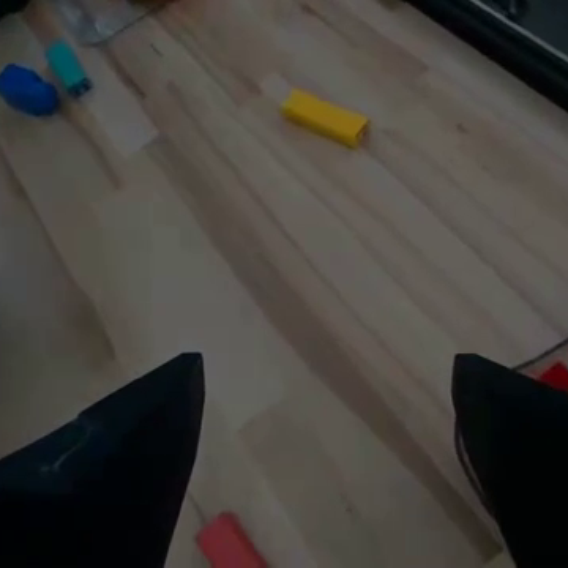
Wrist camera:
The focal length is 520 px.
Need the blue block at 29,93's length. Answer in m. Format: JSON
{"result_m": 0.06}

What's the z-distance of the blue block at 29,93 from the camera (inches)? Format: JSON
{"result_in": 20}

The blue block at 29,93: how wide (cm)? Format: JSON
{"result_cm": 4}

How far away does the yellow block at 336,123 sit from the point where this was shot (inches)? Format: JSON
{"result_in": 16}

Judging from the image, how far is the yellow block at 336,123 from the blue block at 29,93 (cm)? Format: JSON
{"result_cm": 31}

